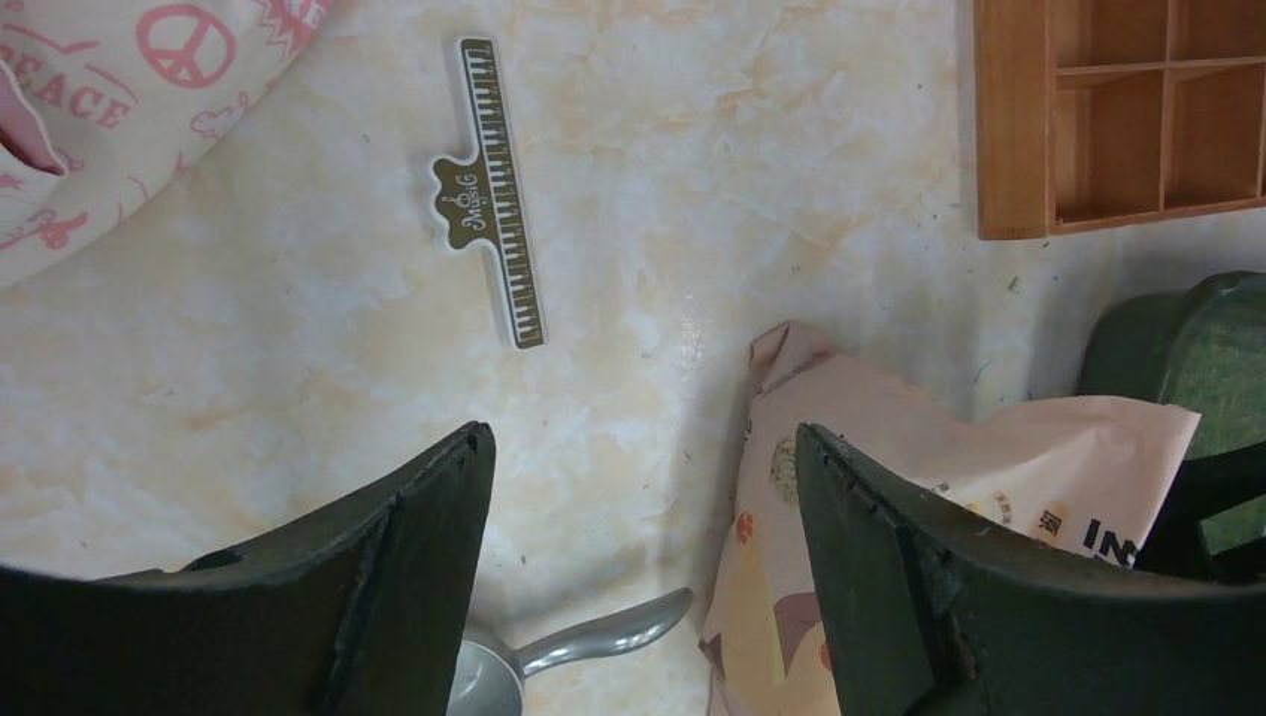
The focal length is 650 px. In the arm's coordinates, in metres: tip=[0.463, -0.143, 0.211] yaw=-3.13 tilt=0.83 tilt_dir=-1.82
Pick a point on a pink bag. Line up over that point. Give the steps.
Pink bag: at (133, 75)
Spot straight below the gripper: (543, 366)
Gap right in the image ≈ -0.153 m
Gap up in the image ≈ 0.114 m
Image right, in the arm's axes = (cos(yaw), sin(yaw)) = (cos(-3.13), sin(-3.13)) = (-1.000, -0.012)
Image up, in the arm's axes = (-sin(yaw), cos(yaw)) = (0.012, -1.000)
Move = gap right × image right + gap up × image up = -0.153 × (-1.000, -0.012) + 0.114 × (0.012, -1.000) = (0.154, -0.112) m
Target = tip + move = (0.463, -0.143) + (0.154, -0.112) = (0.617, -0.255) m
Distance to move = √(0.154² + (-0.112)²) = 0.190 m
Already lined up (within 0.02 m)? 0.190 ≥ 0.02, so no
